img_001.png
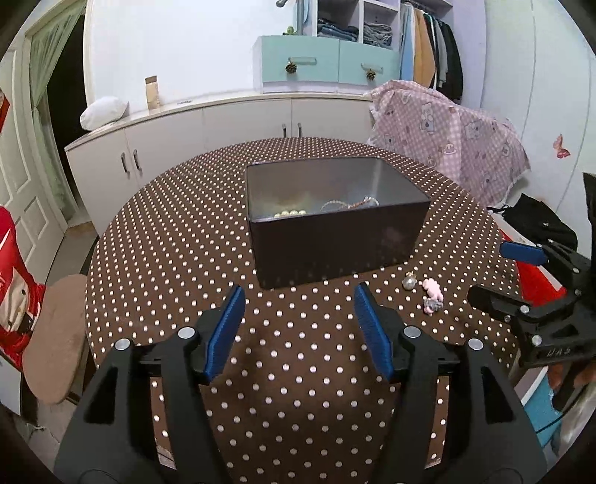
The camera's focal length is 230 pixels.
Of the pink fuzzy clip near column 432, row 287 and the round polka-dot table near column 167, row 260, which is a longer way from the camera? the round polka-dot table
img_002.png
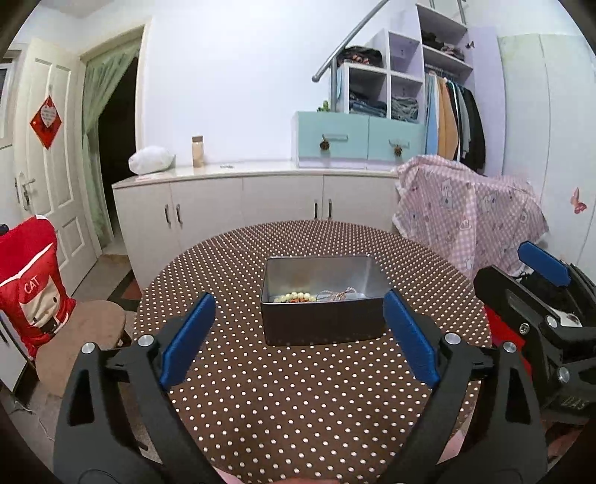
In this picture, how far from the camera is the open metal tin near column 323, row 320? 22.3 centimeters
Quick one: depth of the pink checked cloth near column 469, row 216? 68.8 centimeters
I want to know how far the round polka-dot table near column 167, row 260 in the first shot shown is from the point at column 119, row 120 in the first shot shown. 130.6 centimeters
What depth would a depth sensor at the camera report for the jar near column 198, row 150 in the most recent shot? 124.1 centimeters
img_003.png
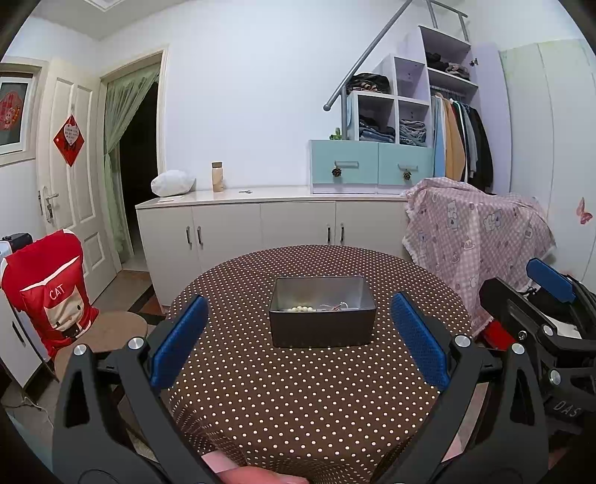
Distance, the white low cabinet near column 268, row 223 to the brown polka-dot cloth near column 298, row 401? 97.8 centimeters
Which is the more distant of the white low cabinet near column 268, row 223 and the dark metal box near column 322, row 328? the white low cabinet
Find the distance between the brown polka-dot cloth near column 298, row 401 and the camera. 20.7 centimeters
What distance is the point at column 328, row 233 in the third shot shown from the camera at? 116.9 centimeters
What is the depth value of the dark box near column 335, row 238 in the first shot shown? 15.4 centimeters
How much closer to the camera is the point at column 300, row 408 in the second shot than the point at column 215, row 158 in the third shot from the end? 23.1 centimeters
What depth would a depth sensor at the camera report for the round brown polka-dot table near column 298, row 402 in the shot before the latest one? 17.1 centimeters
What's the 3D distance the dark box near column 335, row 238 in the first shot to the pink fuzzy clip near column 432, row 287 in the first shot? 9.7 centimeters
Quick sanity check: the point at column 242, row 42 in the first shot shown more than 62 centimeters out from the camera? yep
